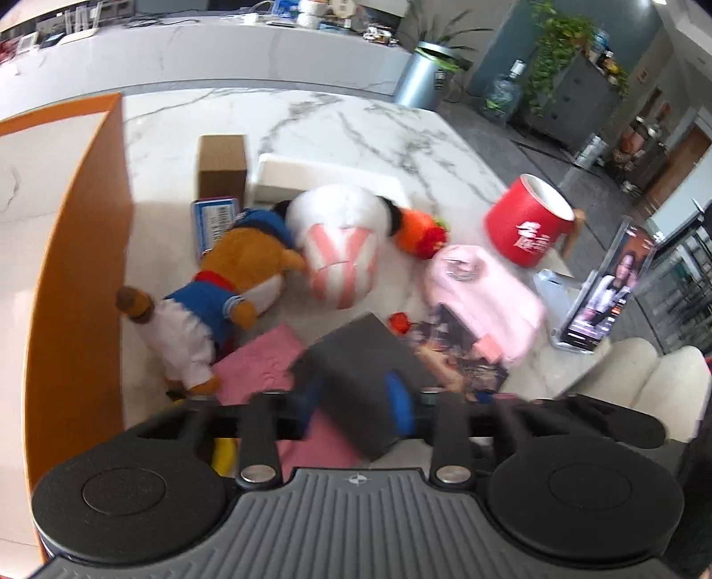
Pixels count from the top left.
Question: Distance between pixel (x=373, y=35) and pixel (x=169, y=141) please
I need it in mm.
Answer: 1636 mm

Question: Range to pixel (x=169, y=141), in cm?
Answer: 31.0 cm

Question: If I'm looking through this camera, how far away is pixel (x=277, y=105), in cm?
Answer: 42.5 cm

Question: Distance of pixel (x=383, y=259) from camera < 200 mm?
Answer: no

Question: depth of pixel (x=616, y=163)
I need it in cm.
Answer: 312.6 cm

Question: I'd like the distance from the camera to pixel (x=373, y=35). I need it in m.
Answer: 1.366 m

